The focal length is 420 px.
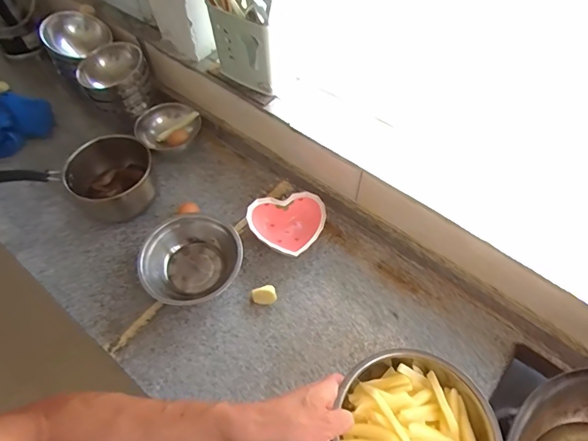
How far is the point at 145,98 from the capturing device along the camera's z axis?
92.6 cm

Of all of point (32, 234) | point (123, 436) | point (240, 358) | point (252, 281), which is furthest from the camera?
point (32, 234)

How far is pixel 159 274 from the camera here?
0.78 meters

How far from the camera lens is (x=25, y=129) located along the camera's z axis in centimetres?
97.9

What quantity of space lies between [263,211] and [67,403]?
1.609 feet

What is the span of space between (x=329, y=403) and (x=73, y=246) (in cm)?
63.7

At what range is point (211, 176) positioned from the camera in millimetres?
930

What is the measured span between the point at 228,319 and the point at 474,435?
0.42 m

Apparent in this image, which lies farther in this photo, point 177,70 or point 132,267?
point 177,70

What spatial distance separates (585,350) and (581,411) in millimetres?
128

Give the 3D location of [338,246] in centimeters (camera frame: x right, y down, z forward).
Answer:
(8.7, 5.0, 82.3)

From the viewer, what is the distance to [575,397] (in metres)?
0.58

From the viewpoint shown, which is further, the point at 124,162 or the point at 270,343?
the point at 124,162

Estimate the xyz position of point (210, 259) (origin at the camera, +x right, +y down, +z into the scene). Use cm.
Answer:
(-16.6, 7.7, 83.1)

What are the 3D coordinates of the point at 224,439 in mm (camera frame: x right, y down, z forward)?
(-68, 213, 410)

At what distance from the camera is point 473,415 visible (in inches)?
19.83

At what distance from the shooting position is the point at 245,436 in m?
0.41

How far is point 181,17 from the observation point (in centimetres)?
80.8

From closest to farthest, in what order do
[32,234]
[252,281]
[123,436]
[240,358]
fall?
1. [123,436]
2. [240,358]
3. [252,281]
4. [32,234]

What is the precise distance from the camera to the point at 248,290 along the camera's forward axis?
2.562ft

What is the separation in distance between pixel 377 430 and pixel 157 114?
30.18 inches

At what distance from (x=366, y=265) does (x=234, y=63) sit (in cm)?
46.8

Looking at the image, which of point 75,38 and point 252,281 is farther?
point 75,38
